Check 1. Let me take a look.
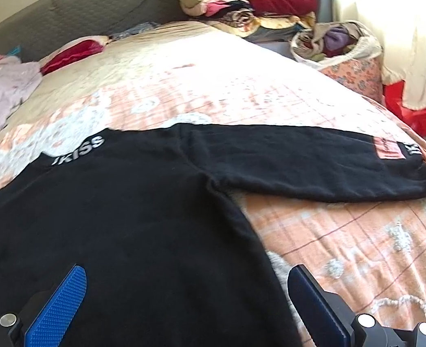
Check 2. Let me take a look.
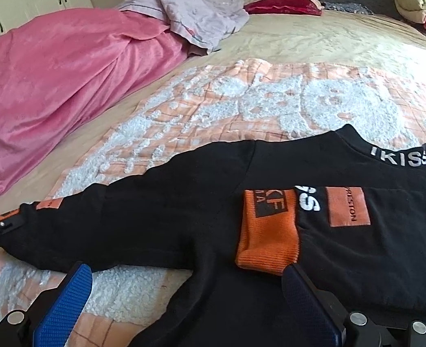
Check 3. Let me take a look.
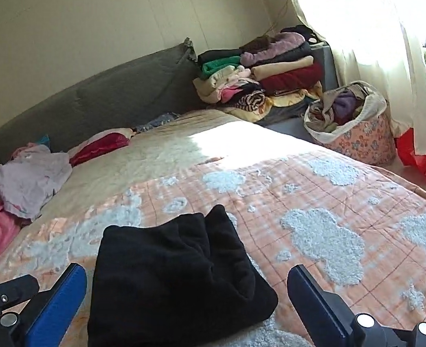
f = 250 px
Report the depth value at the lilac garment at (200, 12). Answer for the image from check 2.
80.1 centimetres
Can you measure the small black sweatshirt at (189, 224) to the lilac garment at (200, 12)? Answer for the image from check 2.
87.4 centimetres
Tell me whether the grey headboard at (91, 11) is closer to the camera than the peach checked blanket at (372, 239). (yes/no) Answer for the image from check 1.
no
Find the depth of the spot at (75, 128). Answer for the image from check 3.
189.2 centimetres
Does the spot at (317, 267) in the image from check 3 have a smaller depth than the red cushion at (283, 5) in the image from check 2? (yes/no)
yes
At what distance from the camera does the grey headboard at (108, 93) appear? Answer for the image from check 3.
193.1 centimetres
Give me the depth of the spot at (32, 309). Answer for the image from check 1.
6.1 centimetres
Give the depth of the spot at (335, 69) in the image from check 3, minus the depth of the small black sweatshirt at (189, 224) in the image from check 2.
139.7 centimetres
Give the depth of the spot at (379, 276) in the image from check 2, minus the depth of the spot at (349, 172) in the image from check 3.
-30.8 centimetres
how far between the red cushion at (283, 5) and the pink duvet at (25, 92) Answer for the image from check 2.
136.5 centimetres
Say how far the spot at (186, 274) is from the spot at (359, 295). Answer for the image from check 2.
14.8 centimetres
